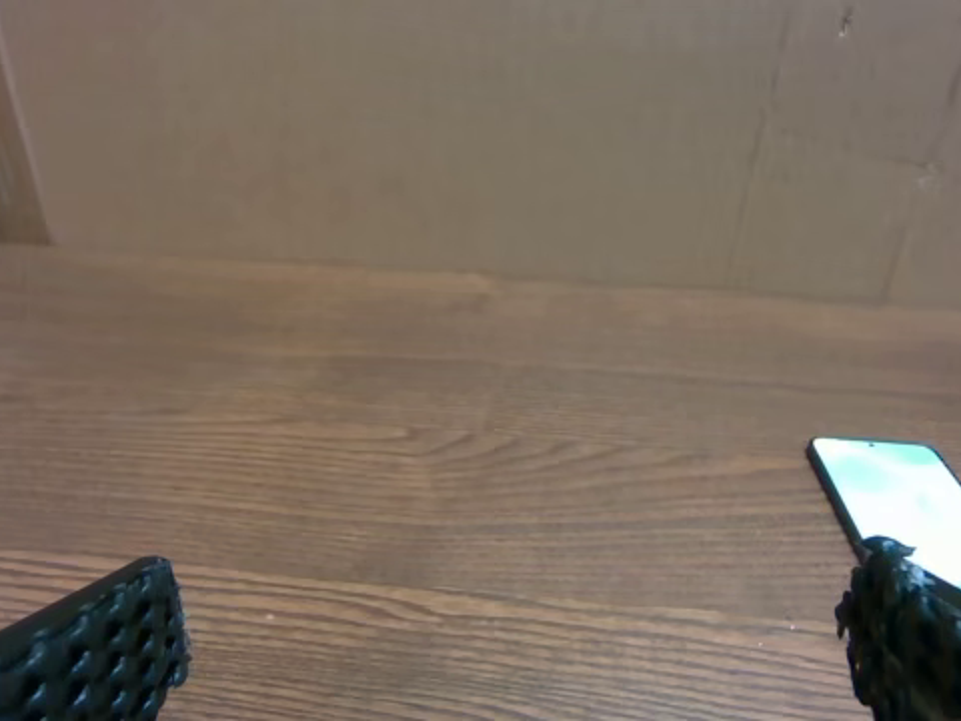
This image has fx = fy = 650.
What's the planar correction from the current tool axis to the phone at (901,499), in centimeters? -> 22.1 centimeters right, 14.9 centimeters down
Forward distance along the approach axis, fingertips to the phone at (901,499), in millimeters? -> 212 millimeters
